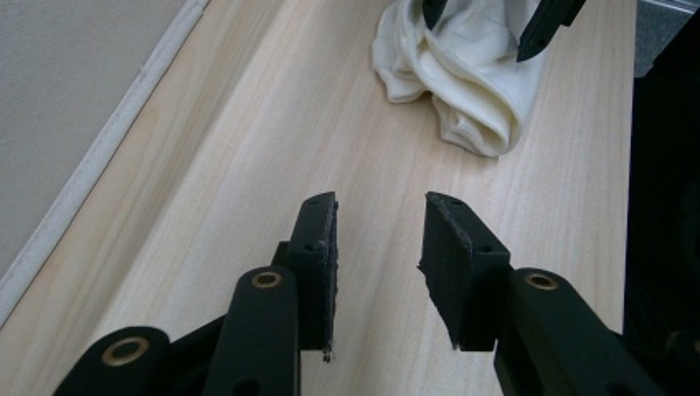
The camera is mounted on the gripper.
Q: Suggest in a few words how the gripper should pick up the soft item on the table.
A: Pinch a raised fold gently.
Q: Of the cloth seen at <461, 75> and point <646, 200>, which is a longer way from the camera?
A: point <646, 200>
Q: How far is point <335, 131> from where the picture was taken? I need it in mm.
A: approx. 179 millimeters
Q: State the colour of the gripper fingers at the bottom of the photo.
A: The gripper fingers are black.
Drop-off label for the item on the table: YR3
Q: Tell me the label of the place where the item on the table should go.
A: The item should go to YR3.
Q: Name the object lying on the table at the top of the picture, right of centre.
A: It is a crumpled cloth.
